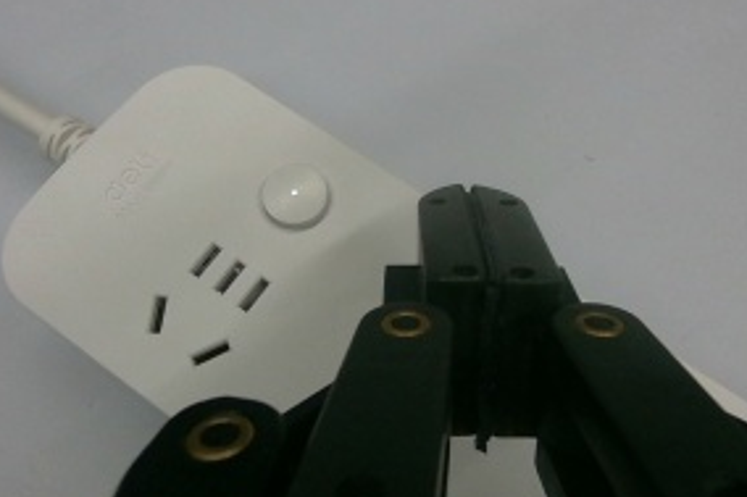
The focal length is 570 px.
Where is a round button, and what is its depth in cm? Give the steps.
Location: (298, 193)
Opposite edges: (261, 195), (327, 195)
Size in the image = 327 - 261 = 66 px
Physical size ≈ 1.4 cm
Distance from the camera = focal length · physical size / size in the image = 570 · 1.4 / 66 = 12.1 cm
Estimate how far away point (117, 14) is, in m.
0.175
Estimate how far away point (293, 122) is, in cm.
13.0
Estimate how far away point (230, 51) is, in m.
0.173
